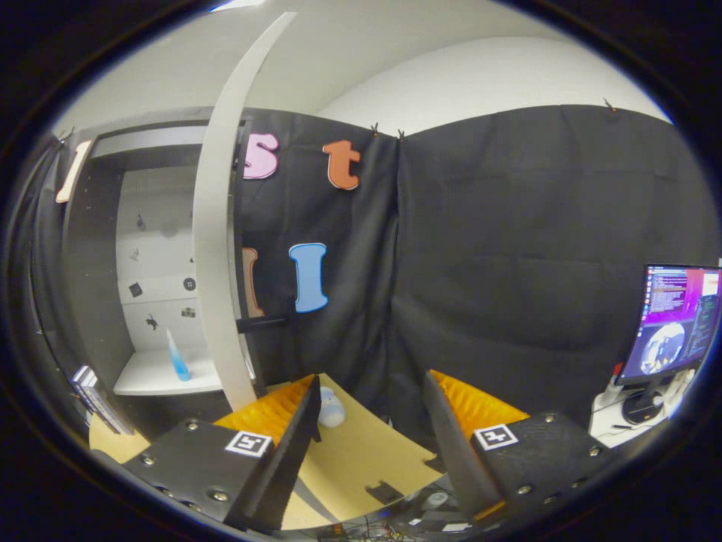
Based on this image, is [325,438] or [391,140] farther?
[391,140]

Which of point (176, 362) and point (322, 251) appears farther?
point (322, 251)

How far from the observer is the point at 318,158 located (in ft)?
3.248

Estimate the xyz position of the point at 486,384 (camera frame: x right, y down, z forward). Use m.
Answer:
(0.521, 0.536, 0.826)

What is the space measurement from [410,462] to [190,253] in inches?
35.45

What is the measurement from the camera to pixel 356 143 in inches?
43.58

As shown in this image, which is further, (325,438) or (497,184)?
(497,184)

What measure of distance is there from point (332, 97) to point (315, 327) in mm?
2672

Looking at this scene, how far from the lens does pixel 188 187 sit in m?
0.571

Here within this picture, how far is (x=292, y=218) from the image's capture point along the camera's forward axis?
0.949m

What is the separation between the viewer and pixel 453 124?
936 mm

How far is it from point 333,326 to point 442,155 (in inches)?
42.23

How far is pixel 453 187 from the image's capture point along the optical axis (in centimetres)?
97.7

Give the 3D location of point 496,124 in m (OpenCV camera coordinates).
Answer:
(0.571, -0.735, 0.760)

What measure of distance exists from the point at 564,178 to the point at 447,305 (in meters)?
0.773

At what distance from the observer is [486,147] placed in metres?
0.821

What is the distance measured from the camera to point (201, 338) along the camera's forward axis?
586 millimetres

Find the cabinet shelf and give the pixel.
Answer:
(147,376)
